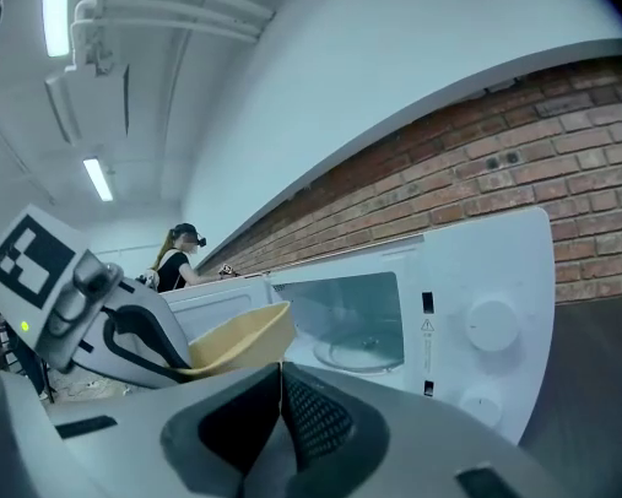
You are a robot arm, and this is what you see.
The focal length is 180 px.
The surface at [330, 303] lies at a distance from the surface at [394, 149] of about sixty-two centimetres.
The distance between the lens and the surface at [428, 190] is sixty centimetres.
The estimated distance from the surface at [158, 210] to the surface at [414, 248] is four hundred fifty-three centimetres.
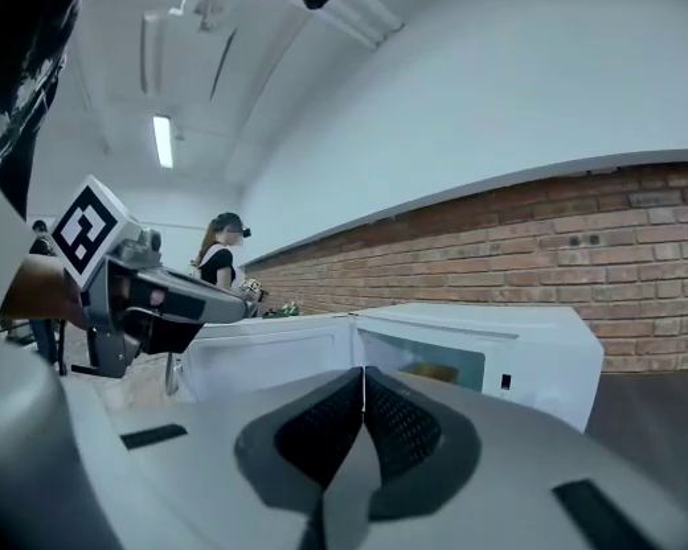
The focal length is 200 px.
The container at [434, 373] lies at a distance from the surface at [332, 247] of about one hundred eleven centimetres.
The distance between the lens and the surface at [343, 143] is one hundred fourteen centimetres.
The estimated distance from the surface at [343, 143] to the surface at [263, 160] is two hundred five centimetres.
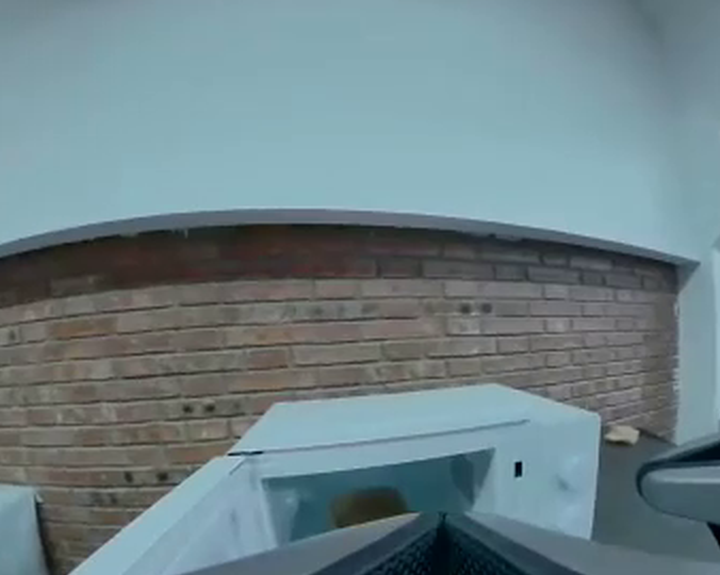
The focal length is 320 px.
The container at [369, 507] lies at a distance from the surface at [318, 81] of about ninety-six centimetres.
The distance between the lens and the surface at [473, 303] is ninety centimetres.
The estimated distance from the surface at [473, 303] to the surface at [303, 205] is fifty-three centimetres.
